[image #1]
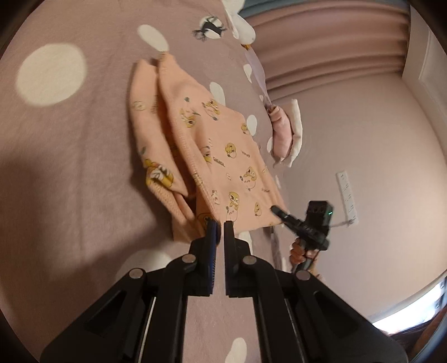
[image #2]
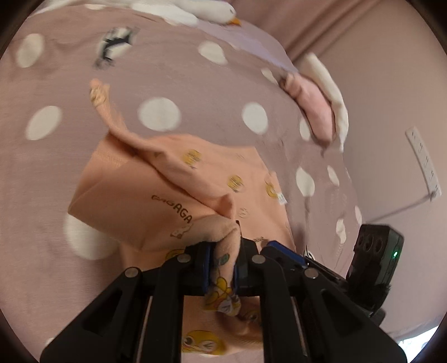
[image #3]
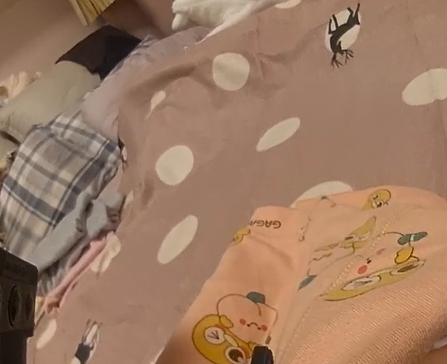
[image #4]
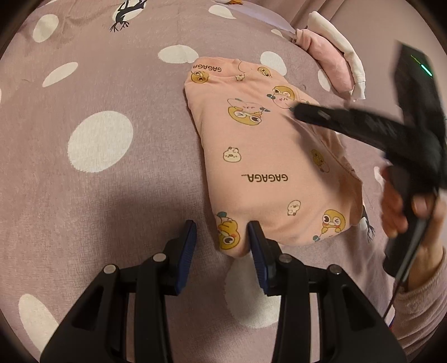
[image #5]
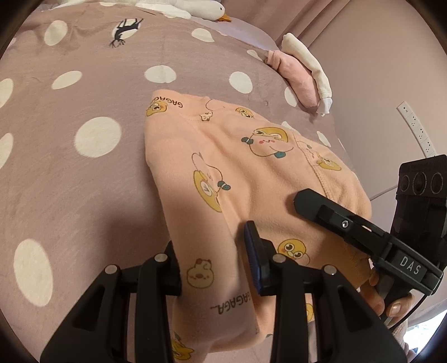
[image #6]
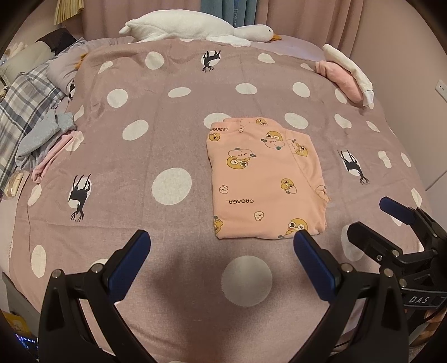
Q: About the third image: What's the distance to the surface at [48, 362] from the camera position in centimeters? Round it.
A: 43
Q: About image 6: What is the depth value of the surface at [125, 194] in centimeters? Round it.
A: 25
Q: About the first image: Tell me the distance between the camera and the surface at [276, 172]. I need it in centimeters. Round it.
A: 80
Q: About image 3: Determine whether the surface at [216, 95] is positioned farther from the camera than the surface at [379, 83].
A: yes
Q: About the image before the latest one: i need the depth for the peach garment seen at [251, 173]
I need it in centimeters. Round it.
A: 13
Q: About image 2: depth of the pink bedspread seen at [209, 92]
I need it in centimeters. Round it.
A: 28
